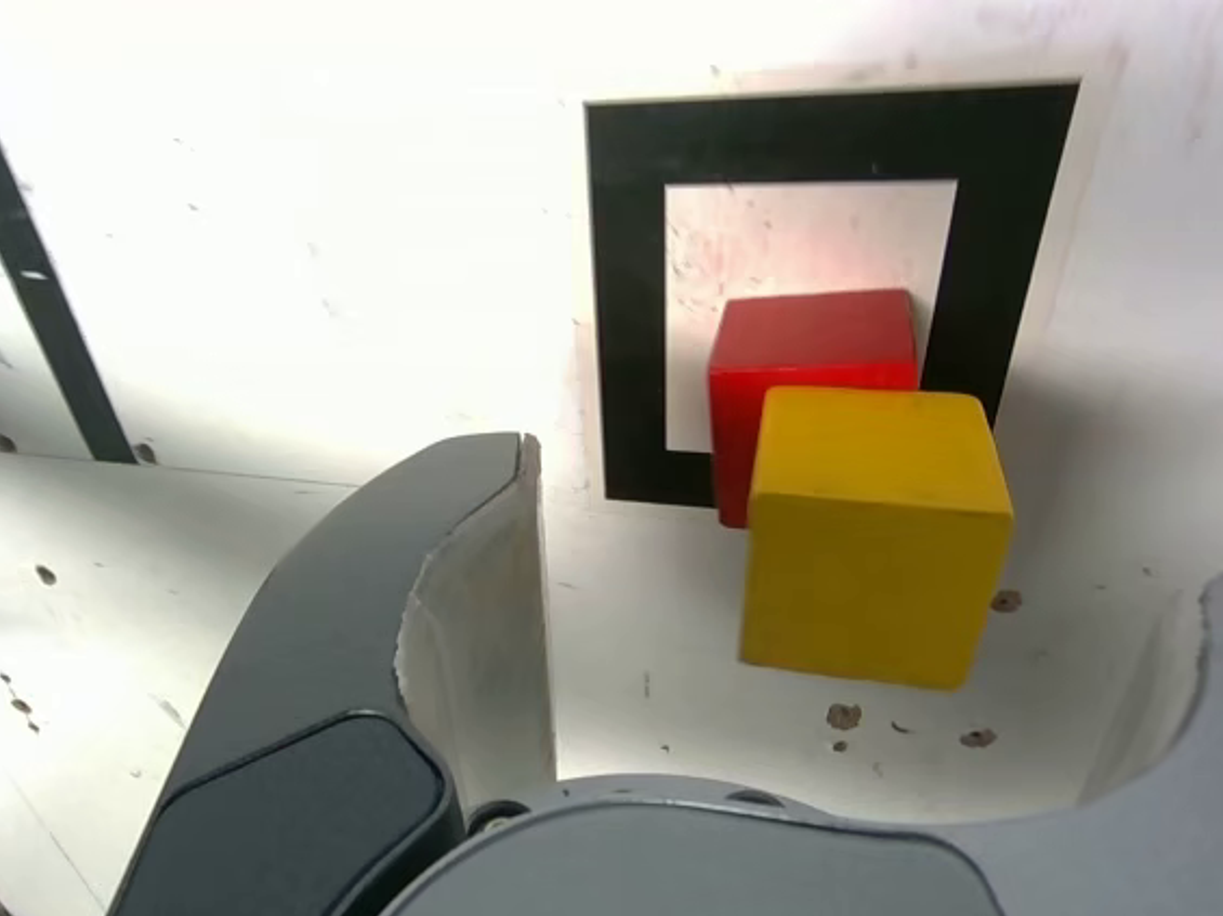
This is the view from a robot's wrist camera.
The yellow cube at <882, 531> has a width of 40 millimeters.
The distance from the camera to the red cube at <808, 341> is 177 millimeters.
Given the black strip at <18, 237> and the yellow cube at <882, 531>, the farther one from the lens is the black strip.
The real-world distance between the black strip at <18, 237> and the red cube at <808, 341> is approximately 233 millimeters.
